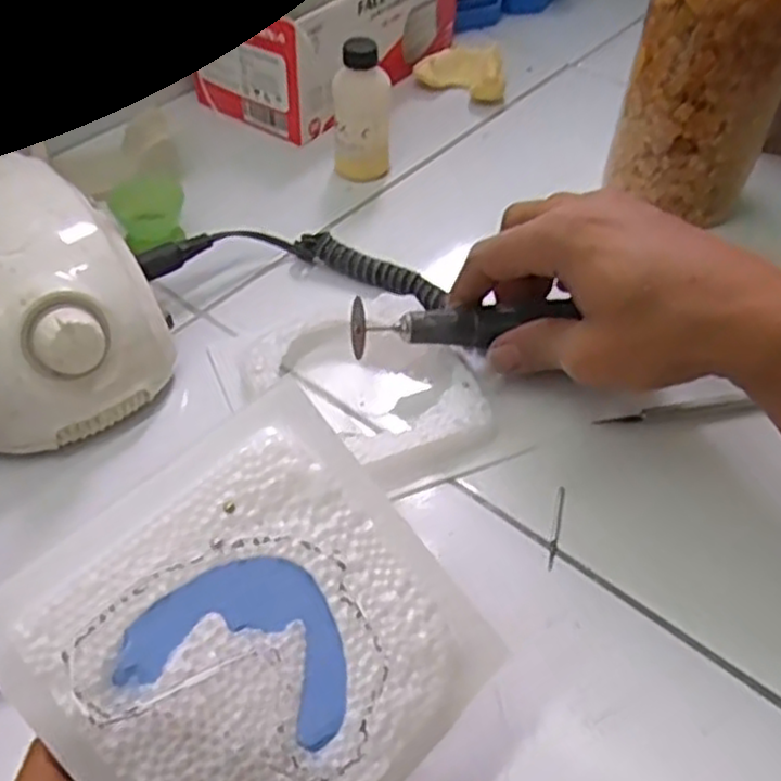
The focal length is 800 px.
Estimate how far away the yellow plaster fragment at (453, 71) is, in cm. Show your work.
Endpoints: (413, 74), (504, 74)
True size ≈ 7.0 cm
Size in the image = 504 - 413 = 91 px
Distance from the camera = focal length · true size / size in the image = 800 · 7.0 / 91 = 61.5 cm
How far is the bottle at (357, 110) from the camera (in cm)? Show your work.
Endpoints: (361, 36), (361, 182)
True size ≈ 9.2 cm
Size in the image = 182 - 36 = 146 px
Distance from the camera = focal length · true size / size in the image = 800 · 9.2 / 146 = 50.4 cm
